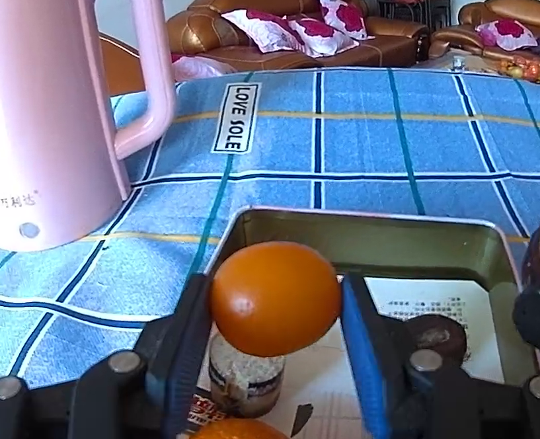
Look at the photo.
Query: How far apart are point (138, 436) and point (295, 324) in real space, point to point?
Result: 53 millimetres.
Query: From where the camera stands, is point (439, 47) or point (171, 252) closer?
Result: Point (171, 252).
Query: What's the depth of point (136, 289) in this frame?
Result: 237 millimetres.
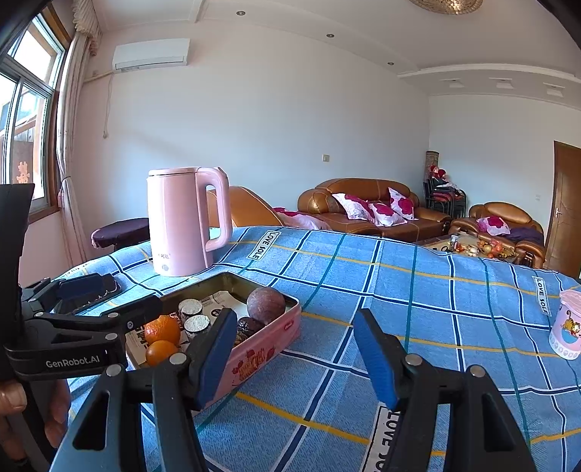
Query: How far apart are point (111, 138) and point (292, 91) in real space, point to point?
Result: 2016 millimetres.
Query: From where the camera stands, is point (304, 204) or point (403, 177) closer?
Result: Point (304, 204).
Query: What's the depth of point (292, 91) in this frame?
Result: 2368 millimetres.
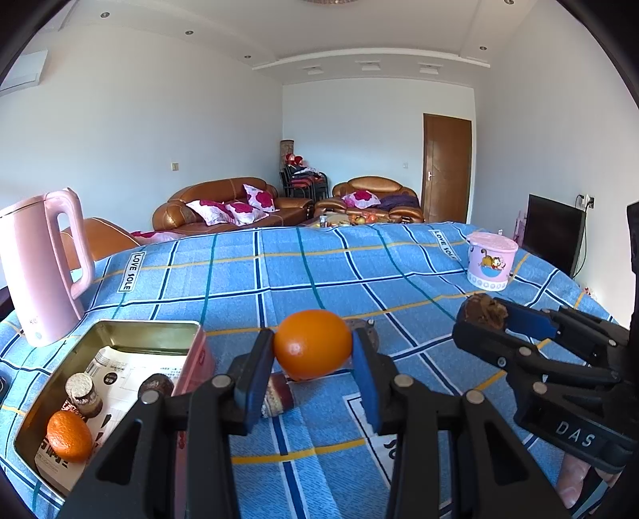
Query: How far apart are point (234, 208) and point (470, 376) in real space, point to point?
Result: 2576 millimetres.
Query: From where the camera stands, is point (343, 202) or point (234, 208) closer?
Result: Point (234, 208).
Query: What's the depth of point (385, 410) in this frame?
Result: 68 millimetres.
